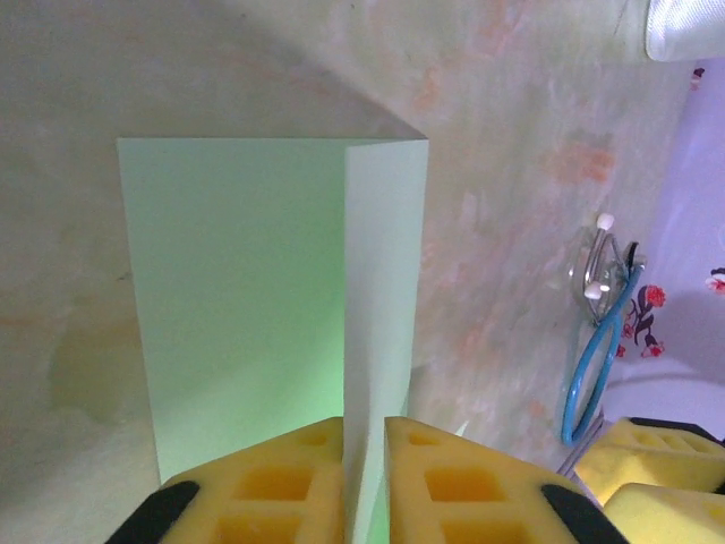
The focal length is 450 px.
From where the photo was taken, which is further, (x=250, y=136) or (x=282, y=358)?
(x=282, y=358)

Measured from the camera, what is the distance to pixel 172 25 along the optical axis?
79 mm

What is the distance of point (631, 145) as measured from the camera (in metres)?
0.378

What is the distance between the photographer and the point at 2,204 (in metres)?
0.067

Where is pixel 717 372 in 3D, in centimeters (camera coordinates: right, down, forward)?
(46.8, 13.3, 58.1)

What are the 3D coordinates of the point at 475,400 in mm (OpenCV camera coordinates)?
(61, 69, 239)

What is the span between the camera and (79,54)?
0.070 m

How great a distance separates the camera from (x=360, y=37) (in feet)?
0.374

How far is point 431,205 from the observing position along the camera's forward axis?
0.521 feet

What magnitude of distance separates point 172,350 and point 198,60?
2.32 inches

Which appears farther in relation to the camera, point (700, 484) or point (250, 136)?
point (700, 484)

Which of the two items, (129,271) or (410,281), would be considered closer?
(129,271)

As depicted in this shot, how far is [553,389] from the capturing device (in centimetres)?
37.3

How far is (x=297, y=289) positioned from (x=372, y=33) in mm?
70

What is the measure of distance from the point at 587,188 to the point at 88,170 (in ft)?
1.021

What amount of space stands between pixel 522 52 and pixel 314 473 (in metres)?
0.184

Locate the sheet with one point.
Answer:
(382,285)

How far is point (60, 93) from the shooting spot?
6.9 cm
